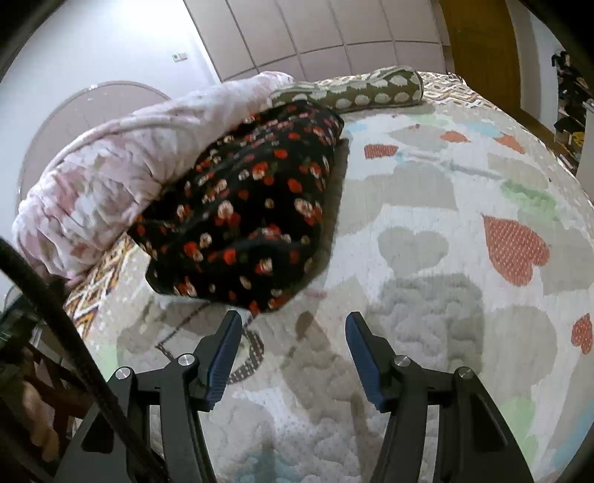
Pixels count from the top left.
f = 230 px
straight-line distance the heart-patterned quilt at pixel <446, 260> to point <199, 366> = 20.5 centimetres
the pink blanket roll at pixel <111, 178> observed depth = 40.4 centimetres
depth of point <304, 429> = 12.6 centimetres
